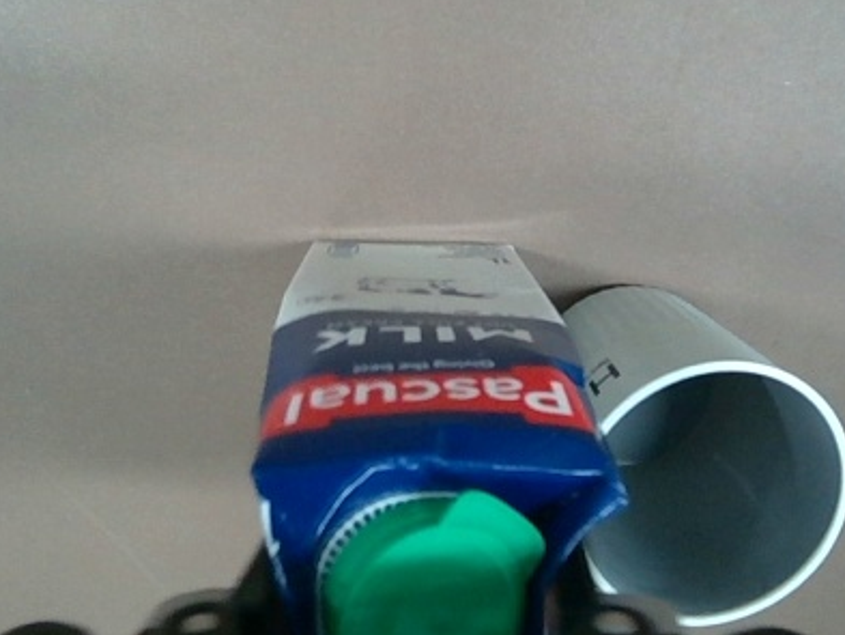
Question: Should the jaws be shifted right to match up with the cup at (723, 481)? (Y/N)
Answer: Y

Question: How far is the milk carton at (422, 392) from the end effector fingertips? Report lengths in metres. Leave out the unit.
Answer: 0.048

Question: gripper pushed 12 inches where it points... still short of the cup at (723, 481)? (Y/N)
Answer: N

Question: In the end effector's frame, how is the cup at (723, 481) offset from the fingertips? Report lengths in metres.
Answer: 0.097 to the right, 0.023 down and 0.130 forward

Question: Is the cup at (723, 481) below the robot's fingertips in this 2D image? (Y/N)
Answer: N

